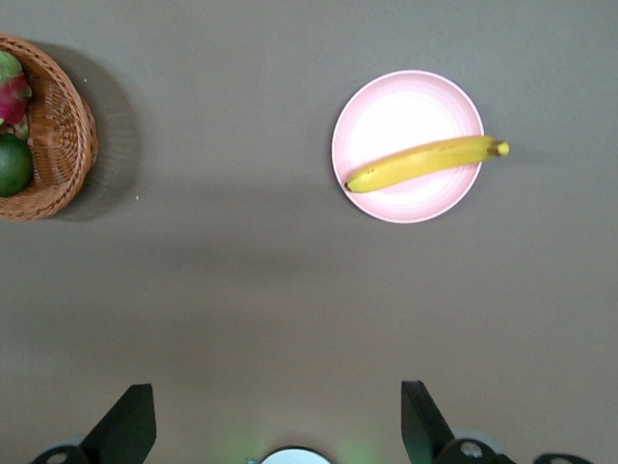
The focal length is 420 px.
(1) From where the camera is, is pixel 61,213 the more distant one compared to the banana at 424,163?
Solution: Yes
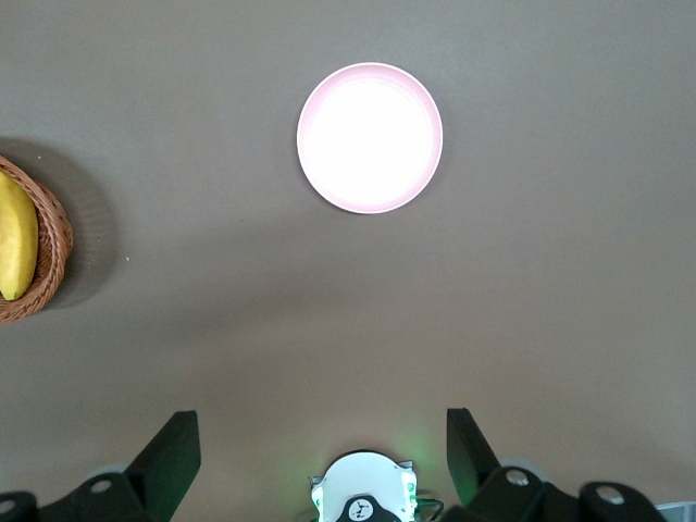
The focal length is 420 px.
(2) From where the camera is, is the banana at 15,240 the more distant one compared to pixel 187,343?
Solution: No
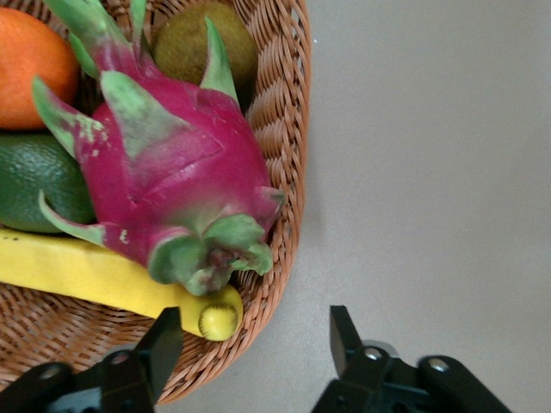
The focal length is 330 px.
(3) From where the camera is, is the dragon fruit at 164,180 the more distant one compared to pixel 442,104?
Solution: No
